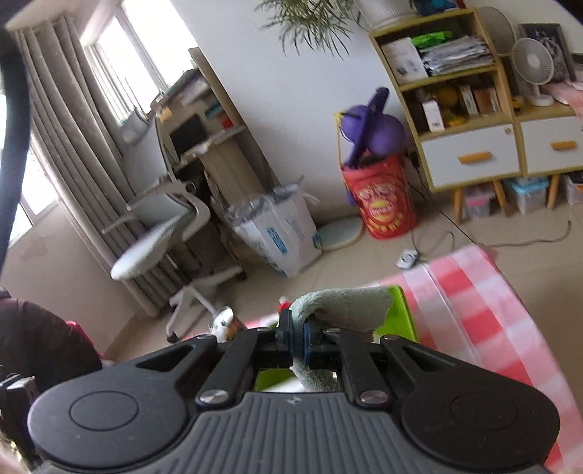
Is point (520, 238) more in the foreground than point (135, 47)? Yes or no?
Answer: yes
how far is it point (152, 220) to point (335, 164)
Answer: 1.01 m
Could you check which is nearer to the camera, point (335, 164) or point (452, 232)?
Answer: point (452, 232)
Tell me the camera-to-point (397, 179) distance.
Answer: 1.01 m
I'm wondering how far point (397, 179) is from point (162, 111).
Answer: 1.55 m
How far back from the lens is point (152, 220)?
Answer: 1.35 m
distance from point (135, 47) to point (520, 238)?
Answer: 2.47 m
